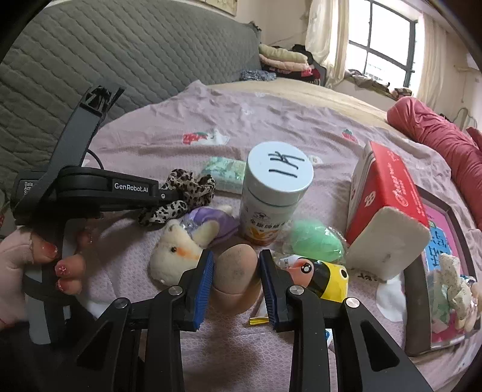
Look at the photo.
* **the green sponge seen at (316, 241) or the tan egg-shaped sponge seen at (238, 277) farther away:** green sponge
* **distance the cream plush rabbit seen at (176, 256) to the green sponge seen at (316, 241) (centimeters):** 11.7
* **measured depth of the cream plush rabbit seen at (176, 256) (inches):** 5.3
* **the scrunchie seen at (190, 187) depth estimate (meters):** 0.196
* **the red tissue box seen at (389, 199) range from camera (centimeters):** 12.0
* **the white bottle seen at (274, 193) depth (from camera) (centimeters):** 11.5
